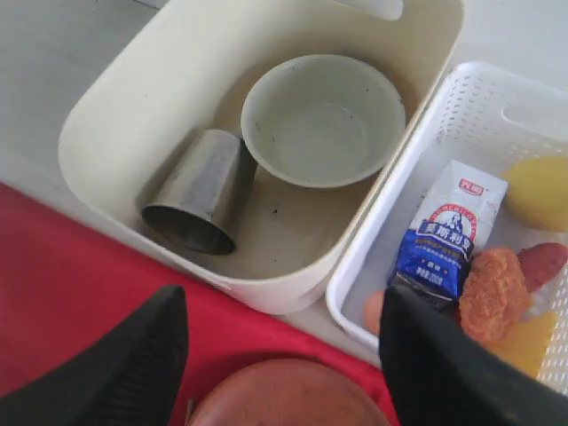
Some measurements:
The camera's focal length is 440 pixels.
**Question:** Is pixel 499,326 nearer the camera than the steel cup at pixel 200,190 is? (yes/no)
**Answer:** yes

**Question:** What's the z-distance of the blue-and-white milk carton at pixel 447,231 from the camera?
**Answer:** About 303 millimetres.

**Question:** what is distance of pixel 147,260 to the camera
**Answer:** Depth: 357 millimetres.

